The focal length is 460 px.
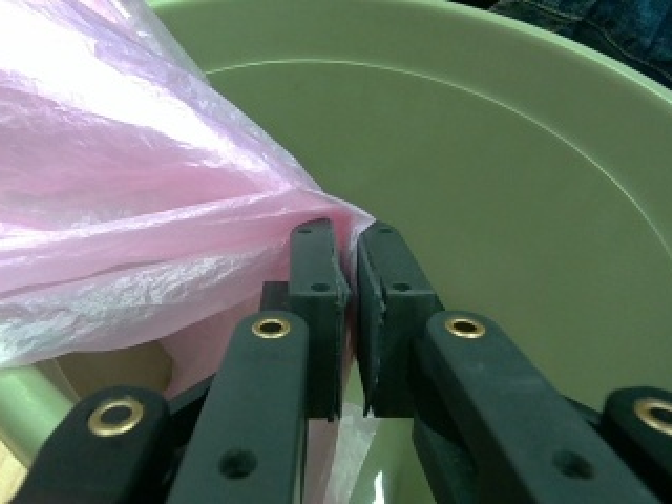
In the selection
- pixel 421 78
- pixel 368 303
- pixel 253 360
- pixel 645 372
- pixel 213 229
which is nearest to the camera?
pixel 253 360

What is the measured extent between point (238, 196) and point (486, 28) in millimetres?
134

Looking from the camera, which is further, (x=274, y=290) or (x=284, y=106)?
(x=284, y=106)

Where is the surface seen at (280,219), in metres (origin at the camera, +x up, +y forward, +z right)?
(0.009, 0.124, -0.015)

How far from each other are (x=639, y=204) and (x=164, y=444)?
168mm

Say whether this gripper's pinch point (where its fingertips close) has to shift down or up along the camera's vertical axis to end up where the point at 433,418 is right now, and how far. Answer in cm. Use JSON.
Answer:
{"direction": "down", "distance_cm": 2.0}

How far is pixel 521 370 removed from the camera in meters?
0.065

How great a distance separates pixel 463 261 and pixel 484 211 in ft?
0.095

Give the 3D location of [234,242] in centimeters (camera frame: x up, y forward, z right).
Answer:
(0.3, 12.4, -2.8)

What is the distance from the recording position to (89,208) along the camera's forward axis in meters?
0.124

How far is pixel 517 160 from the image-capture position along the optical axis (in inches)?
7.96

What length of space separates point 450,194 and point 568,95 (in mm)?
66

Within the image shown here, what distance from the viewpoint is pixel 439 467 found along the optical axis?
0.228ft

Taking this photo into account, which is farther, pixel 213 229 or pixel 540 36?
pixel 540 36

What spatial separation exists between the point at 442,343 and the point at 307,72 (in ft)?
0.592

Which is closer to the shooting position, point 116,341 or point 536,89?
point 116,341

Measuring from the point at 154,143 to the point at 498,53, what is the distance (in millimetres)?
146

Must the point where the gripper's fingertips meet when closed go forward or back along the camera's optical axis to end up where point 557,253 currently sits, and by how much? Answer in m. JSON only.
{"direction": "forward", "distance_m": 0.080}

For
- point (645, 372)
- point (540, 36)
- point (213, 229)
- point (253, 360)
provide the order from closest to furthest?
point (253, 360) → point (213, 229) → point (645, 372) → point (540, 36)

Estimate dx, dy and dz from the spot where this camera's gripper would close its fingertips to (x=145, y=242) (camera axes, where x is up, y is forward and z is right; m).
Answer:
(0.010, 0.002, -0.051)

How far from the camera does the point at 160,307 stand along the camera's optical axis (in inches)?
4.56

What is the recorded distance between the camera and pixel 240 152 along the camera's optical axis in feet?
0.434

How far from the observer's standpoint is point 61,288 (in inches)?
4.20

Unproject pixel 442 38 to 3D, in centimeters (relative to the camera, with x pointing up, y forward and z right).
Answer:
(9.3, 20.2, 4.6)

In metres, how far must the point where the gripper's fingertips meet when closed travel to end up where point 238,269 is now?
0.032

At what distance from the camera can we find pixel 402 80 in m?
0.215

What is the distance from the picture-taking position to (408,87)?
0.216 meters
